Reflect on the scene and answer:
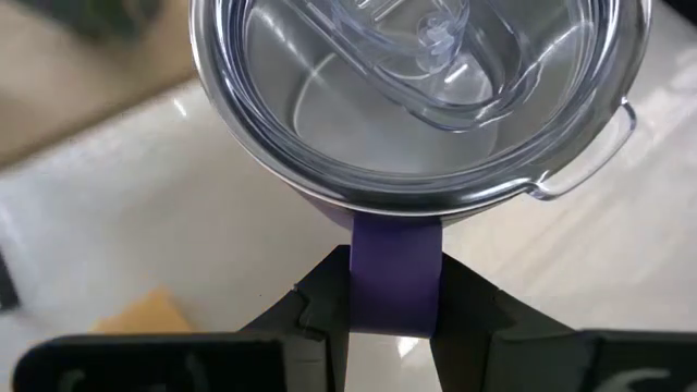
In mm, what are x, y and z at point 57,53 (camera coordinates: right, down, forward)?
(-309, -153, 366)

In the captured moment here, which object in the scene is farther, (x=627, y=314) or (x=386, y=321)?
(x=627, y=314)

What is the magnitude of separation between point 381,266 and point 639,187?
38.8 cm

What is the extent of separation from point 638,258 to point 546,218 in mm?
90

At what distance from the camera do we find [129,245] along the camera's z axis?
11.92 inches

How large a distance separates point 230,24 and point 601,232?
36.8 cm

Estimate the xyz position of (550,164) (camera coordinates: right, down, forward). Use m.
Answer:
(0.038, -0.007, 0.067)

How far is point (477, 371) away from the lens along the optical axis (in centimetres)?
6.3

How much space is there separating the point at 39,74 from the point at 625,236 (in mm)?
600

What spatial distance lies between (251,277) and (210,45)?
0.811ft

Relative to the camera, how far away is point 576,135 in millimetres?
67

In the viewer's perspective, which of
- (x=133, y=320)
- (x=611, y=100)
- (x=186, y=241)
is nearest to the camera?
(x=611, y=100)

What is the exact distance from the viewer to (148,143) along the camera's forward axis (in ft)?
1.106

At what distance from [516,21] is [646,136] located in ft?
1.195

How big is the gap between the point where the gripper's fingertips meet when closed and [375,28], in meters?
0.083

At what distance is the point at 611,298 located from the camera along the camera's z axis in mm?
308

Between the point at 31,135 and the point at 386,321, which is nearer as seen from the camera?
the point at 386,321

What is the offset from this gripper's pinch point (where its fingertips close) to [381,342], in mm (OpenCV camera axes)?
(14, 97, 176)

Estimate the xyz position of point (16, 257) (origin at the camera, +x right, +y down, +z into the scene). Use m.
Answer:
(-0.283, 0.049, 0.295)

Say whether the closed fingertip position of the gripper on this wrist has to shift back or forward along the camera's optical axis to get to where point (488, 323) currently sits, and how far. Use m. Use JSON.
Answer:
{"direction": "back", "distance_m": 0.048}

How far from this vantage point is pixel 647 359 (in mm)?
35

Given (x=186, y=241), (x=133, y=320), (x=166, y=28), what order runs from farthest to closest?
(x=166, y=28) → (x=186, y=241) → (x=133, y=320)

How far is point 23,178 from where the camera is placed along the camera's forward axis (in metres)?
0.319

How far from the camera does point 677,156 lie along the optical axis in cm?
36.2

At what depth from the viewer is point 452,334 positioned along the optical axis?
0.074m

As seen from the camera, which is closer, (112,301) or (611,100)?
(611,100)

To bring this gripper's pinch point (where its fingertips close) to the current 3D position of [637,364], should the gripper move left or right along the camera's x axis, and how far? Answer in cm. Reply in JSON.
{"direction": "right", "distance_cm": 1.9}
